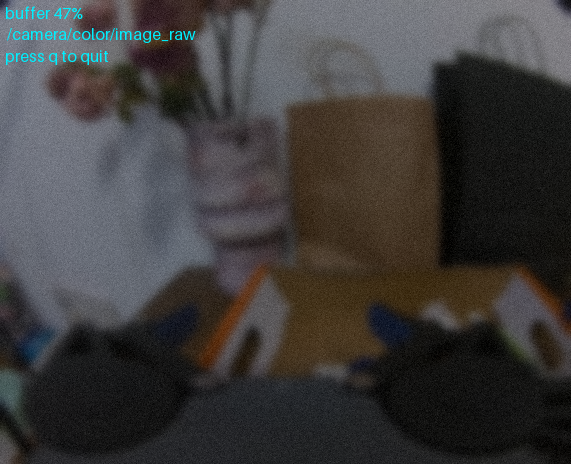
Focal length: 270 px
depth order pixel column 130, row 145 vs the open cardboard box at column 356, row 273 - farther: Pixel column 130, row 145
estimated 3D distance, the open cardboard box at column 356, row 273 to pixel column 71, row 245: 795 millimeters
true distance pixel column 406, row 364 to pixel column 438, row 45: 443 millimeters
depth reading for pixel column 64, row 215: 579 millimeters
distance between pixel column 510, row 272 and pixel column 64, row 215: 985 millimeters
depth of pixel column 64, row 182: 534 millimeters
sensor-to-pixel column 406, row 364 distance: 66 millimeters
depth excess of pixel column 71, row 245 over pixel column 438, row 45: 340 millimeters
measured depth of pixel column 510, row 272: 241 millimeters
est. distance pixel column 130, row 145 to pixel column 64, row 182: 303 millimeters
